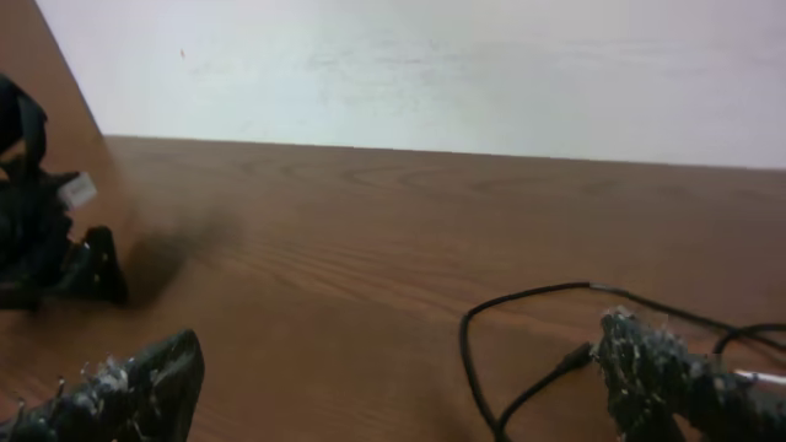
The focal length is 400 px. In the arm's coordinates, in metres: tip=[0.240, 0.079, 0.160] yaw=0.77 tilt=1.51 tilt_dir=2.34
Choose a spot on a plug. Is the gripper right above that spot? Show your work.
Plug: pixel (576, 360)
Going straight down, the gripper lands: below the picture
Gap right in the picture ~ 0.117 m
Gap up in the picture ~ 0.136 m
Picture right, in the arm's axes = (cos(yaw), sin(yaw)) = (cos(0.77), sin(0.77)) = (0.718, 0.696)
Picture up, in the arm's axes = (-sin(yaw), cos(yaw)) = (-0.696, 0.718)
Move = gap right * picture right + gap up * picture up = 0.117 * (0.718, 0.696) + 0.136 * (-0.696, 0.718) = (-0.011, 0.179) m
New position = tip + move = (0.240, 0.079) + (-0.011, 0.179) = (0.229, 0.258) m
Length of the move = sqrt((-0.011)**2 + 0.179**2) = 0.179 m
Lined up (within 0.02 m)? 0.179 >= 0.02, so no
